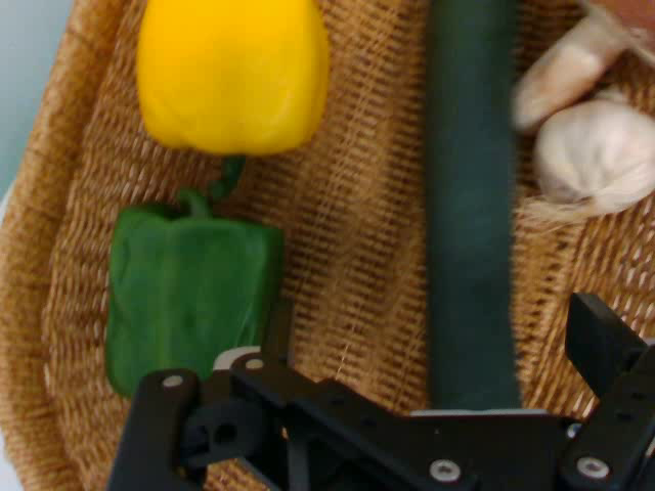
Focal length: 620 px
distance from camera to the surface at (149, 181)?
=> 0.27 m
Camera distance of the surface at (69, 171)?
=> 0.26 m
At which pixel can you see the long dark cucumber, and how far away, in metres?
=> (472, 194), 0.25 m
